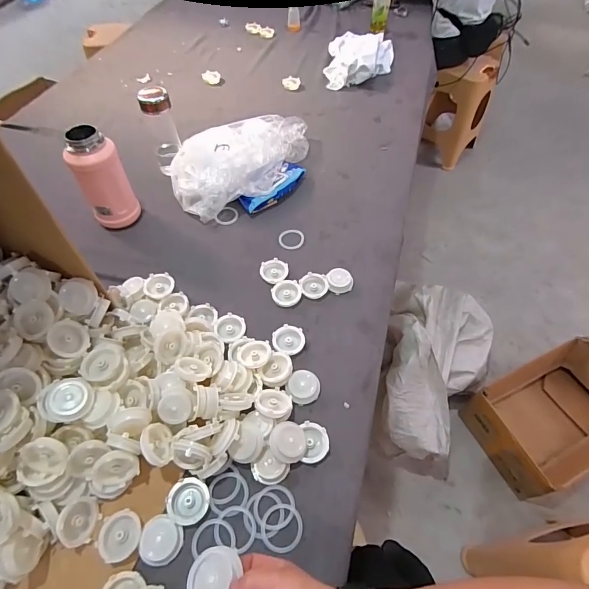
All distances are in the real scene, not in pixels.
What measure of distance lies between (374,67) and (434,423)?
1177 millimetres

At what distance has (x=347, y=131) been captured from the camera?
1133mm

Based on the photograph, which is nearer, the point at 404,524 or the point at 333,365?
the point at 333,365

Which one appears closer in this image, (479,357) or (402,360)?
(402,360)

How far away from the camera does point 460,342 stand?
123.7cm

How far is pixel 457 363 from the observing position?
1.22 meters

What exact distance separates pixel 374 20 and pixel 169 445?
177.2 centimetres

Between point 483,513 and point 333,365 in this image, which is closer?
point 333,365

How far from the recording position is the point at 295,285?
2.519 feet

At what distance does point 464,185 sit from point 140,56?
1.67 m

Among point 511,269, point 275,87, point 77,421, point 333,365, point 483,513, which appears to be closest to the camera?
point 77,421

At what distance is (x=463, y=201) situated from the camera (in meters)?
2.01

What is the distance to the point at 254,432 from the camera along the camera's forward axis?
0.56 metres

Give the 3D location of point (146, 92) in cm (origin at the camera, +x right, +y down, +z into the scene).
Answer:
(-34.4, -47.0, 87.5)

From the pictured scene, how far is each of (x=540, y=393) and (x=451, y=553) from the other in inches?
26.09

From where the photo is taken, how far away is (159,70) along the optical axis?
1344 millimetres

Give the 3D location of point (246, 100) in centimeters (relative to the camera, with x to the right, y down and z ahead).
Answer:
(-16.1, -64.5, 125.5)

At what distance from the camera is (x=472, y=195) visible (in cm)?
203.0

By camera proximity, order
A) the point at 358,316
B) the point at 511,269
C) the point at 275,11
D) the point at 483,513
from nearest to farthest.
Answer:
the point at 358,316
the point at 483,513
the point at 275,11
the point at 511,269

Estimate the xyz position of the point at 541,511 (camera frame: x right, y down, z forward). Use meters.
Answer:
(0.789, 0.694, 1.203)

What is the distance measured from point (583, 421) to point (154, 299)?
152.7cm

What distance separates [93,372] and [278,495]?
0.33m

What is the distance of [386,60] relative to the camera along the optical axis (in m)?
1.38
